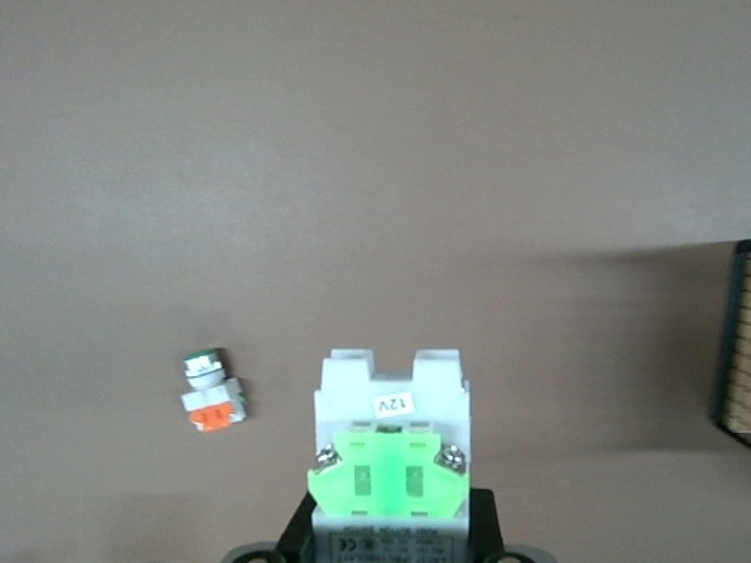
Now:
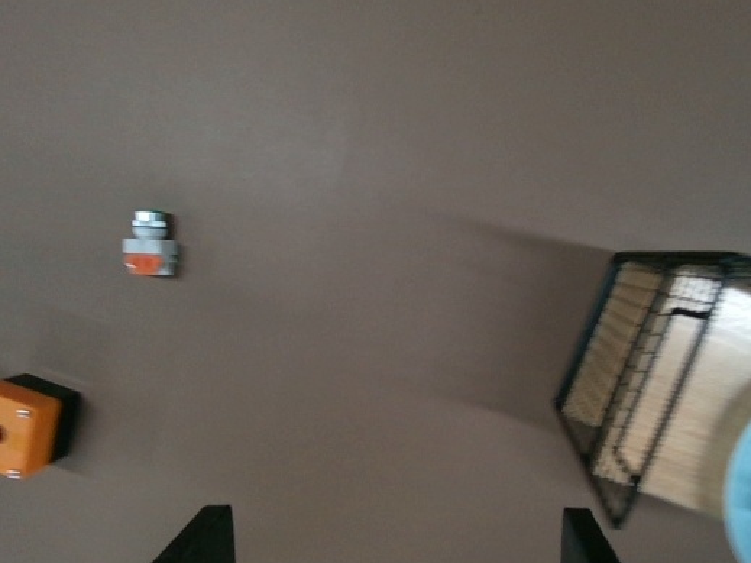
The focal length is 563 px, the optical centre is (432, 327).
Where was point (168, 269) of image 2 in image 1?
[241, 413]
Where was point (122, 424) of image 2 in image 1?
out of view
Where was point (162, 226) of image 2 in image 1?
[219, 367]
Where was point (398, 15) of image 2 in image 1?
[423, 47]
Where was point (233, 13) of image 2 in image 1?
[228, 99]
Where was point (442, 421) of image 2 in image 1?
[597, 478]
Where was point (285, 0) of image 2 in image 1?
[286, 67]
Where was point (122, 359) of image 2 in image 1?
[214, 526]
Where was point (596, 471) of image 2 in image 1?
out of view
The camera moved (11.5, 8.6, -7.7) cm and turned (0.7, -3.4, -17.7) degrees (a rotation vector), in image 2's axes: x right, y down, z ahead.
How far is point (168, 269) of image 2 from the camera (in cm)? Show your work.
In image 1: (241, 413)
Lens distortion: small
Corrected for the turn = (241, 413) rotated by (-0.7, 3.4, 17.7) degrees = (259, 362)
Shift in y = 362 − 269 = 93 px
Pixels from centre = 362 − 327 = 35 px
Depth = (focal length × move down − pixels from centre × move ahead) / shift = (563 × 8.6 − 35 × (-7.7)) / 93 = (4841.8 − (-269.5)) / 93 = 5111.3 / 93 = 55.0 cm
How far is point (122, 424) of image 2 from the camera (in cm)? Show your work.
In image 1: out of view, so can't triangulate
Estimated depth ≈ 59.4 cm
